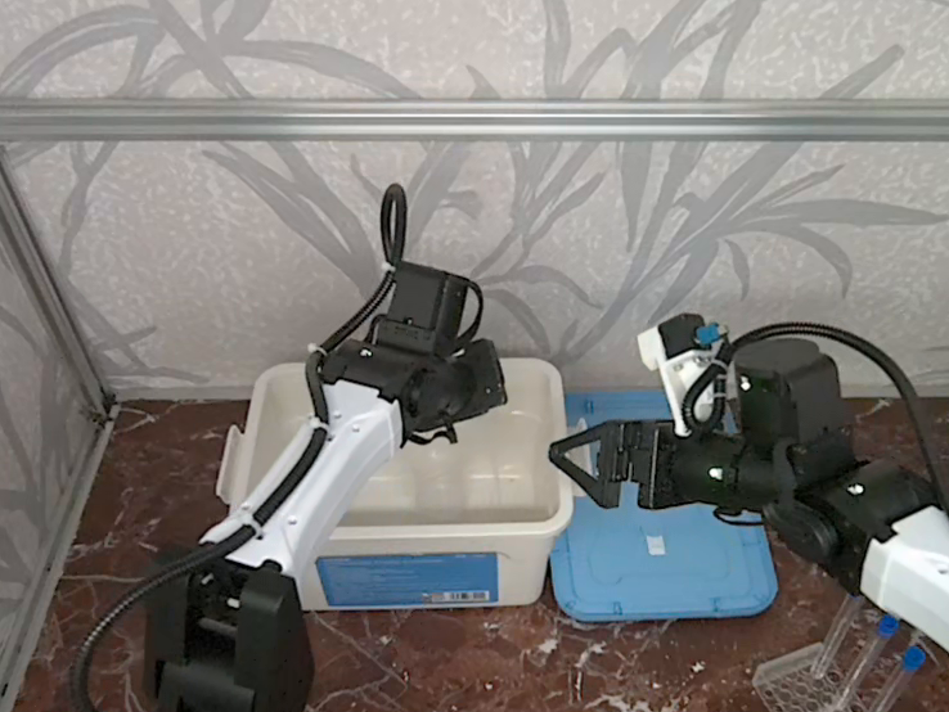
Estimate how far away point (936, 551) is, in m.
0.557
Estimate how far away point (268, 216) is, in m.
1.078
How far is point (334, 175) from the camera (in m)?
1.042
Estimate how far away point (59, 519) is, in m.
1.171
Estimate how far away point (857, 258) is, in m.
1.134
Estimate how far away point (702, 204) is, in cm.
107.5
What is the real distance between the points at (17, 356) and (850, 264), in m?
0.990
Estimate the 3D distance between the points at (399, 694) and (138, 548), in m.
0.361
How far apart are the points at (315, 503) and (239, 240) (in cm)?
58.6
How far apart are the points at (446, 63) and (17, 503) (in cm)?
69.4
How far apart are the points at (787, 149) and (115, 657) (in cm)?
90.2
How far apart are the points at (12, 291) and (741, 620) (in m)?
0.907
